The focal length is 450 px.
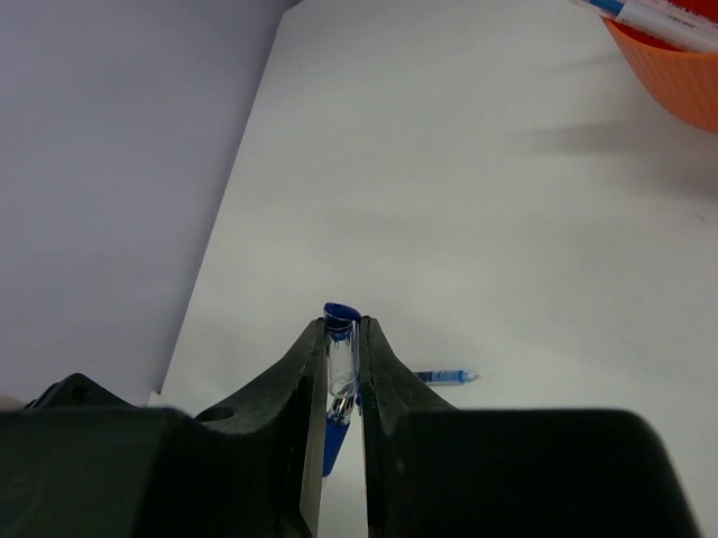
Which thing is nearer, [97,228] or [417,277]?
[417,277]

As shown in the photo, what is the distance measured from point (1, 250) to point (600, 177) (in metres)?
0.715

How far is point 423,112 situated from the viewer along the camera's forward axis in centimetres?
42.5

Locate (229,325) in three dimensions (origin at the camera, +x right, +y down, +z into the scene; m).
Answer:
(-0.180, 0.073, 0.606)

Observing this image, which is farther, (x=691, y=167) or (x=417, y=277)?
(x=417, y=277)

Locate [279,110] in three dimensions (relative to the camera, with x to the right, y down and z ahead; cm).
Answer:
(-12.3, -24.6, 67.1)

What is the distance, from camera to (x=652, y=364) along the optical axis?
9.18 inches

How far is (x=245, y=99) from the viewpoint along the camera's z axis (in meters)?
0.770

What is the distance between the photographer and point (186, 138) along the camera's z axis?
28.38 inches

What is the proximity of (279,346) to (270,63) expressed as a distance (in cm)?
51.2

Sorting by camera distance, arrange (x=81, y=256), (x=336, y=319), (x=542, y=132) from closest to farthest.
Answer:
(x=336, y=319)
(x=542, y=132)
(x=81, y=256)

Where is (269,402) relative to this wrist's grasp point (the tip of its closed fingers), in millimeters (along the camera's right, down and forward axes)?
(-12, 5, -67)

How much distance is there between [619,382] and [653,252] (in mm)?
75

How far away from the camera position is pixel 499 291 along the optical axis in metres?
0.313

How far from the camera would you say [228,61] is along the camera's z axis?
743mm

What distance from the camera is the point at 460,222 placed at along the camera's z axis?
35.5 centimetres

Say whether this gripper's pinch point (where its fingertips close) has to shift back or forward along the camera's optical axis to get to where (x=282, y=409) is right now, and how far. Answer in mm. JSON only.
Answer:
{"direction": "back", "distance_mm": 72}

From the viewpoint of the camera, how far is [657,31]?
20.5 centimetres

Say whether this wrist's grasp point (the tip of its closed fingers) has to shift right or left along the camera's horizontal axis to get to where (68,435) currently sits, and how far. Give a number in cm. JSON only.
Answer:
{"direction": "left", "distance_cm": 1.7}

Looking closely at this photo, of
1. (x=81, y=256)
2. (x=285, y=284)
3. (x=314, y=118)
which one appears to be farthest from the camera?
(x=81, y=256)

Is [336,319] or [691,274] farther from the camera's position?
[691,274]

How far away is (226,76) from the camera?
74.4 cm

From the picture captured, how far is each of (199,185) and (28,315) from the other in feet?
1.028

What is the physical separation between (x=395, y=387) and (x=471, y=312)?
24.7 centimetres

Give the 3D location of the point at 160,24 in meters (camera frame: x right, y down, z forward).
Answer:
(-0.307, -0.381, 0.672)

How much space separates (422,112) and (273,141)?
0.996 ft

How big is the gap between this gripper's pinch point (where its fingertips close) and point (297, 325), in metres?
0.344
